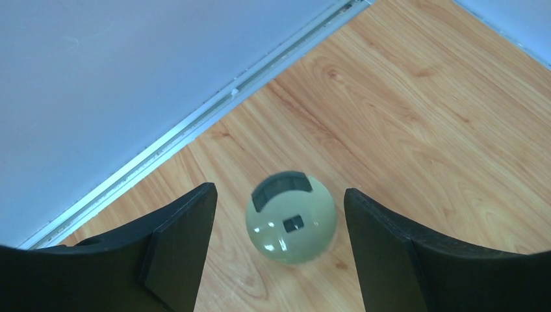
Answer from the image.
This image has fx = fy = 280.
Q: Please compute the straight-line distance between point 195,101 and point 369,67.
A) 42.3 cm B) 90.9 cm C) 19.7 cm
A: C
Q: Tell me the distance between the camera and point 237,187.
A) 42.5 cm B) 69.7 cm C) 25.9 cm
A: C
Q: How far away does point 154,17 sit from the point where this was shot?
A) 13.0 cm B) 7.7 cm C) 21.9 cm
A: C
Q: What's the straight distance from point 492,81 over to point 529,77?
A) 1.9 cm B) 0.6 cm C) 3.3 cm D) 1.1 cm
A: C
Q: dist point 154,17 to point 237,187?
A) 15.5 cm B) 5.3 cm C) 9.1 cm
A: A
Q: Give the depth of point 529,77 relative to the camera.
A) 18.2 cm B) 26.0 cm C) 37.0 cm
A: B
